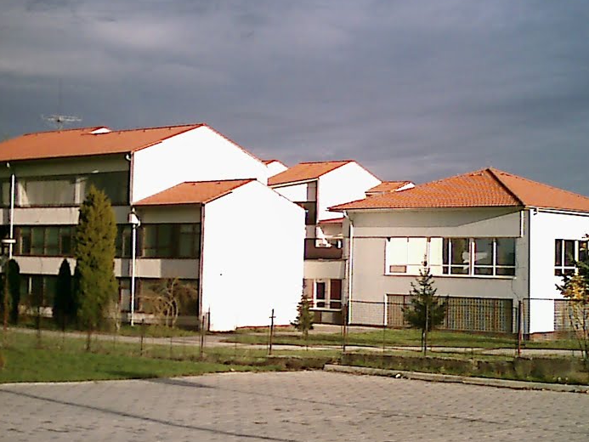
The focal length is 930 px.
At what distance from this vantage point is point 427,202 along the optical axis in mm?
42676

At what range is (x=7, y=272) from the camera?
4541 cm

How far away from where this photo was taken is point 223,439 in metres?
13.7

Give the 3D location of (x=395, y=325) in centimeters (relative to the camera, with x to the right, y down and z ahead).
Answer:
(462, 476, 4265)

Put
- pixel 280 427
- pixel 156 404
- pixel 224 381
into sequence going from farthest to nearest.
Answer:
pixel 224 381 → pixel 156 404 → pixel 280 427

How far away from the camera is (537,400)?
62.1ft

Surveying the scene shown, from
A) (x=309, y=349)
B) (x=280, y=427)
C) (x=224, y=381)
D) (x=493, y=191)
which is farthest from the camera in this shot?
(x=493, y=191)

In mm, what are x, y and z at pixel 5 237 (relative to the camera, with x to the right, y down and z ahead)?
(-15336, 867, 50753)

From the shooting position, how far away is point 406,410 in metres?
17.1

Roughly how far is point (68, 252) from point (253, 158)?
10.5 m

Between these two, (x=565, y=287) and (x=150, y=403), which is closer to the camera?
(x=150, y=403)

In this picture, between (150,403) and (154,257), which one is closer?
(150,403)

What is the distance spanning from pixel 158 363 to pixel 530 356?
1064 centimetres

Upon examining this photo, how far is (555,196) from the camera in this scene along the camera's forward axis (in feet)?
141

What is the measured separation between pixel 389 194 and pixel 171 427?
3263 cm

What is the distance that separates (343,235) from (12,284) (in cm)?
1655

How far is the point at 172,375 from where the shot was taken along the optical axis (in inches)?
889

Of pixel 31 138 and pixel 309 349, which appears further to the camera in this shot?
pixel 31 138

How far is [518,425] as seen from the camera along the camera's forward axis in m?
15.2

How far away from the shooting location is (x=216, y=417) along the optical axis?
52.8 ft

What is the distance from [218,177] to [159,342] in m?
16.6

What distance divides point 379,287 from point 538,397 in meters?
24.1

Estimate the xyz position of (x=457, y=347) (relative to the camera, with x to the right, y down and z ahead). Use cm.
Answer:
(552, 427, 3149)
